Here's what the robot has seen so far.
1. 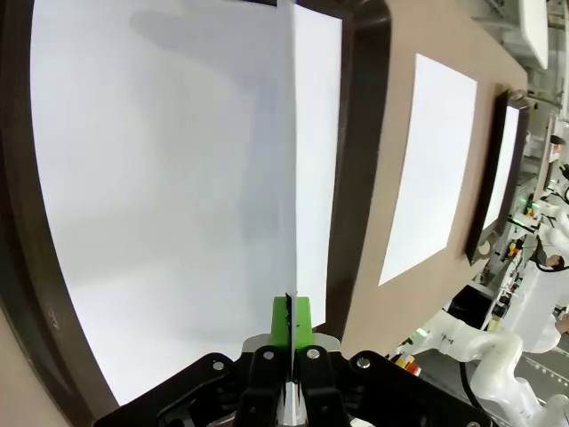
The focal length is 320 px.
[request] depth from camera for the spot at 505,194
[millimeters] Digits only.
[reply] 720
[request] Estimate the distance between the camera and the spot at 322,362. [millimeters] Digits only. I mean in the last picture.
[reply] 94
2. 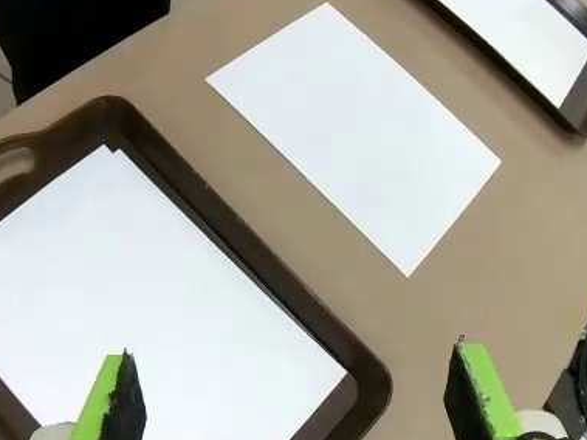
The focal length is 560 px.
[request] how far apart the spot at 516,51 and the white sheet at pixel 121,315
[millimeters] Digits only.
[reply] 629
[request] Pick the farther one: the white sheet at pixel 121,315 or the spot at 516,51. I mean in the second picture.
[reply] spot at 516,51
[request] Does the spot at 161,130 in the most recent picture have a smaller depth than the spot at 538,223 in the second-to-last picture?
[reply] Yes.
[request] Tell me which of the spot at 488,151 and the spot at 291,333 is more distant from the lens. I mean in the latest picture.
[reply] spot at 488,151
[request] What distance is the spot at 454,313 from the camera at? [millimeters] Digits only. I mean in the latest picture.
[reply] 552
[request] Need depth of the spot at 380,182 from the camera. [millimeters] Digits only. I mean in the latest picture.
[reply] 589
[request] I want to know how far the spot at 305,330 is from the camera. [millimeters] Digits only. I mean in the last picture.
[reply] 502
